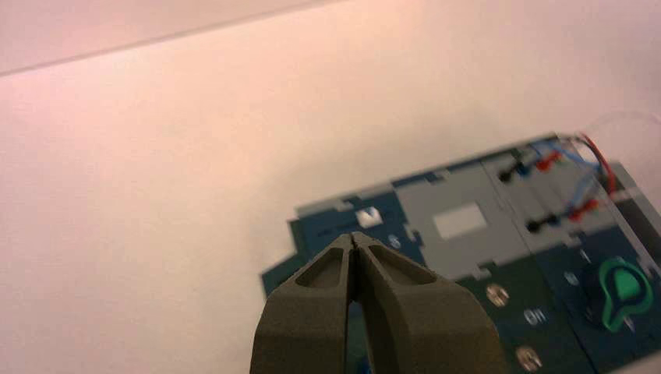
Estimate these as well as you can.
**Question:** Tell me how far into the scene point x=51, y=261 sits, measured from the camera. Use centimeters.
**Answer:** ~38 cm

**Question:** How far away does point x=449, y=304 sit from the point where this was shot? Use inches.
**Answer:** ~3 in

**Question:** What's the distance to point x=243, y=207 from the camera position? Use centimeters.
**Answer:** ~42 cm

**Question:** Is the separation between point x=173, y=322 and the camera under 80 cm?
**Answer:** Yes

